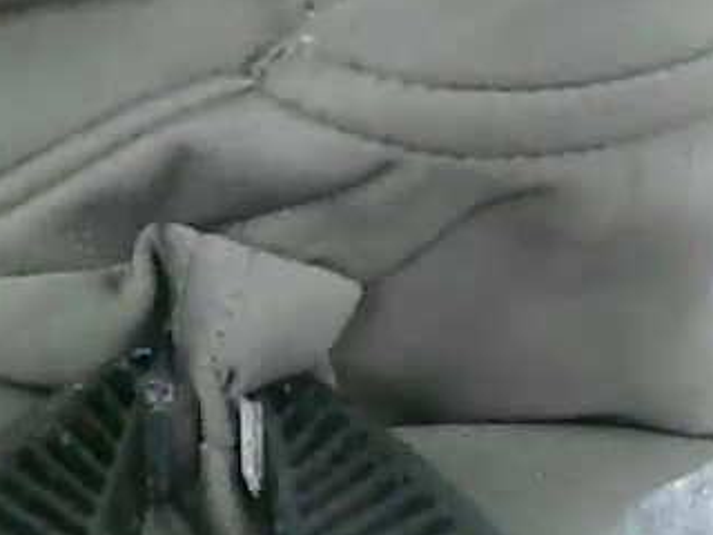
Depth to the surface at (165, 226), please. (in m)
Approximately 0.132 metres.
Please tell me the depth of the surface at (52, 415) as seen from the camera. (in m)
Approximately 0.123 metres.
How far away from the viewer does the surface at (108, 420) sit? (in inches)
Approximately 5.0 inches.
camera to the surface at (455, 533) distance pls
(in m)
Approximately 0.112 metres.
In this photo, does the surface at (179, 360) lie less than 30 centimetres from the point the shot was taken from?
Yes.
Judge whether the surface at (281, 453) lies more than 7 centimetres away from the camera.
Yes.
